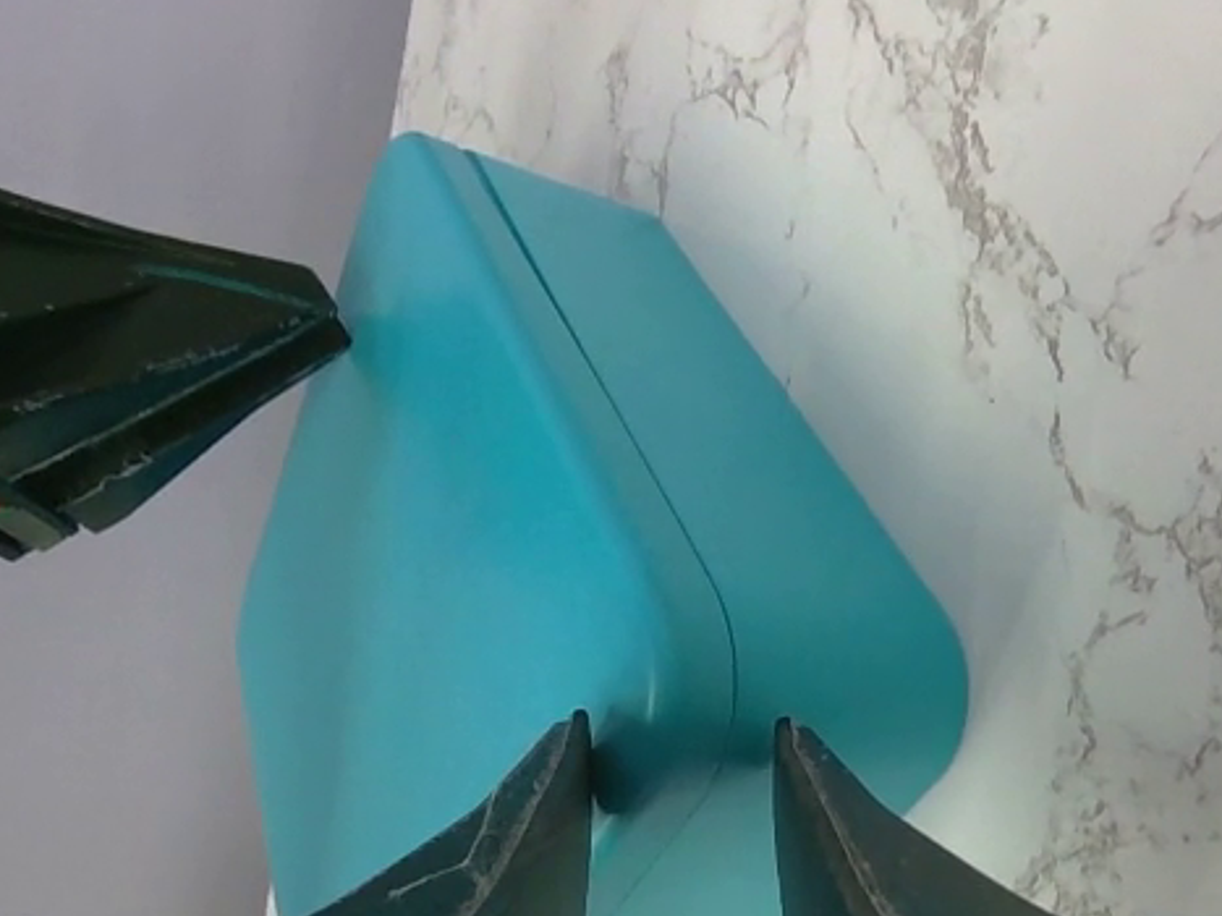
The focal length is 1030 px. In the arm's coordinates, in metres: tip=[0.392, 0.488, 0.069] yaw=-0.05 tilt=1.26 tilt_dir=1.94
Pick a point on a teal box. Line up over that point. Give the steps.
Teal box: pixel (558, 498)
Where the gripper would land: (683, 746)
Error right in the picture ~ -0.019 m
Error up in the picture ~ 0.040 m
Picture right, in the arm's axes = (cos(yaw), sin(yaw)) = (cos(-0.05), sin(-0.05)) = (0.999, -0.050)
Picture up, in the arm's axes = (-sin(yaw), cos(yaw)) = (0.050, 0.999)
Move = error right * picture right + error up * picture up = -0.019 * (0.999, -0.050) + 0.040 * (0.050, 0.999) = (-0.017, 0.041) m
Target = tip + move = (0.392, 0.488) + (-0.017, 0.041) = (0.375, 0.529) m
Distance to move = sqrt((-0.017)**2 + 0.041**2) = 0.044 m
Lined up before moving (within 0.02 m)? 0.044 >= 0.02, so no
